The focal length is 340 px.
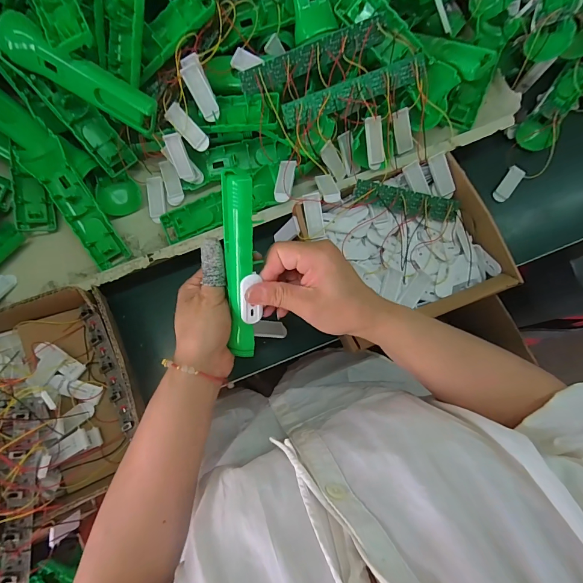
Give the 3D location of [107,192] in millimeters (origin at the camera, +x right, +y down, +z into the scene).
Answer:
(-227, -122, 413)

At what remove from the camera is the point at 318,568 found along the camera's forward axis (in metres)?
0.182

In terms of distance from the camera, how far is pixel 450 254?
0.432 meters

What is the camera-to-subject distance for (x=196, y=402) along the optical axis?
0.279m

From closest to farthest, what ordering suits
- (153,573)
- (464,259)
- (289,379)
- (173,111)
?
(153,573), (173,111), (464,259), (289,379)

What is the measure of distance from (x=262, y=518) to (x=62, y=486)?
256mm

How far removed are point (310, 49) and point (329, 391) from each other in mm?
369

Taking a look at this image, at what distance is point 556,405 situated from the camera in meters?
0.256

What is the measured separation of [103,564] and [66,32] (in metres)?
0.447

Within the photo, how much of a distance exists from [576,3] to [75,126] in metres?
0.597

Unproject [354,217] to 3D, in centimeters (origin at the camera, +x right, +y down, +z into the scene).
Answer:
(7.3, -8.7, 41.7)

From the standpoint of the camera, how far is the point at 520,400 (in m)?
0.273

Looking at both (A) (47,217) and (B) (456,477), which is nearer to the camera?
(B) (456,477)

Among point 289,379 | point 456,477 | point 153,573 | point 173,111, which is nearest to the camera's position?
point 456,477

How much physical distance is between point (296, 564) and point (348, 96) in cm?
42.5

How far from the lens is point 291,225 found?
16.04 inches

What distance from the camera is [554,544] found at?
6.82 inches

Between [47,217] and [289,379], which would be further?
[289,379]

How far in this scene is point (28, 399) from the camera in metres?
0.312

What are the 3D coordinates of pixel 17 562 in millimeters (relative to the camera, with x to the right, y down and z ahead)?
(-238, 236, 277)

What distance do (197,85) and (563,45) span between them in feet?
1.390

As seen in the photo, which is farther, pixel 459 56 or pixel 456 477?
pixel 459 56

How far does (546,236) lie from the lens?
1.594 feet
